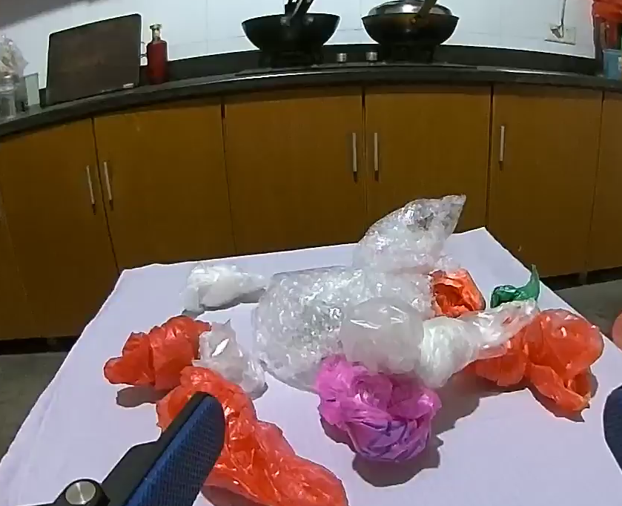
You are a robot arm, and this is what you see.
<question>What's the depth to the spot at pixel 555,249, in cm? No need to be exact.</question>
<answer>138 centimeters</answer>
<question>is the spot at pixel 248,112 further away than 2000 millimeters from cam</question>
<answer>No</answer>
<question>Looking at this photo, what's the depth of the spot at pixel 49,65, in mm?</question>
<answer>1516 millimeters</answer>
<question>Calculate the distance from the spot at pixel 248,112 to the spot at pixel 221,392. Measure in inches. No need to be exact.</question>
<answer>39 inches</answer>
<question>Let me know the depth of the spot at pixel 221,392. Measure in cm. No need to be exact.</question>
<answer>31 centimeters</answer>
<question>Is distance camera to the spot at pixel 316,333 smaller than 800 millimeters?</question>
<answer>Yes</answer>
